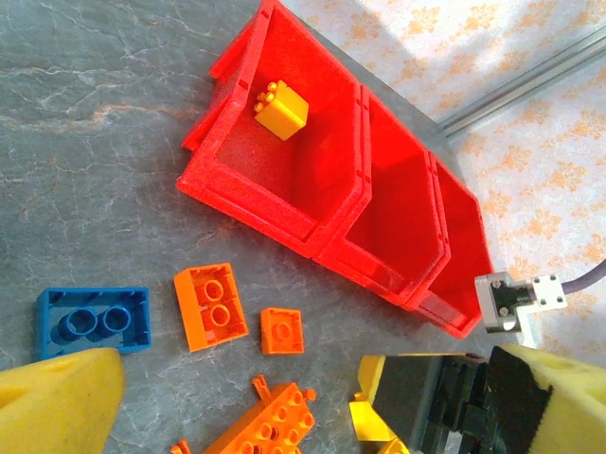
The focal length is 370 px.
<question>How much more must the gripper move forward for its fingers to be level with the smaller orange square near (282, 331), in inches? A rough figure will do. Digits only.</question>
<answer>6</answer>
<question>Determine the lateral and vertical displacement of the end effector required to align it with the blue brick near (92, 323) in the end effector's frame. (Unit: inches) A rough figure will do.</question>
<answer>4 left; 2 down</answer>
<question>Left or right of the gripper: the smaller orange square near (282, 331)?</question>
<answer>left</answer>
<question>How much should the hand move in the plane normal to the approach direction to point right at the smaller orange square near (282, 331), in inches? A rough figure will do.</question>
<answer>1 left; 5 down</answer>
